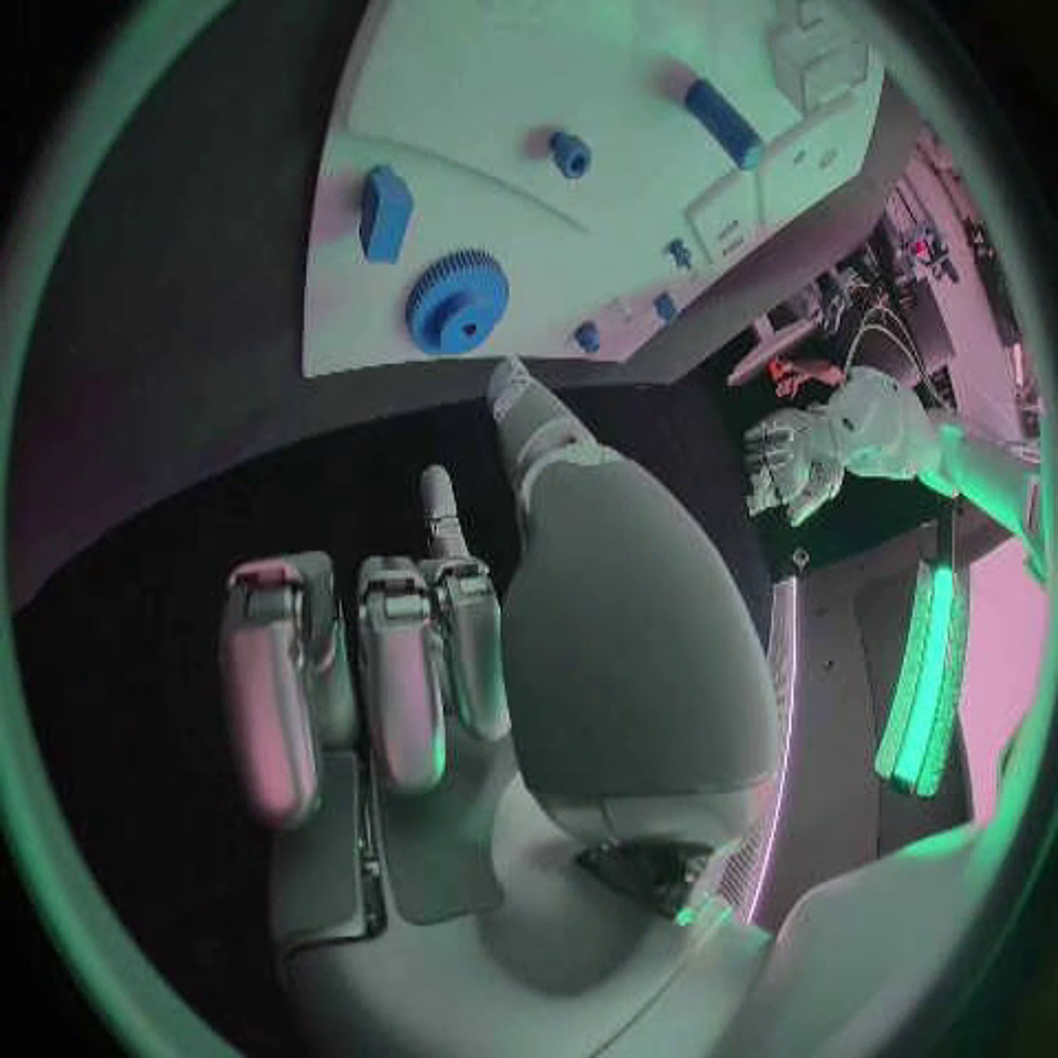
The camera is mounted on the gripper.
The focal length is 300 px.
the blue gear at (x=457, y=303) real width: 6cm
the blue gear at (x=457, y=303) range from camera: 13cm
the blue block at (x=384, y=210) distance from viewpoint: 7cm
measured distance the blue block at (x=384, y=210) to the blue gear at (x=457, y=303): 7cm
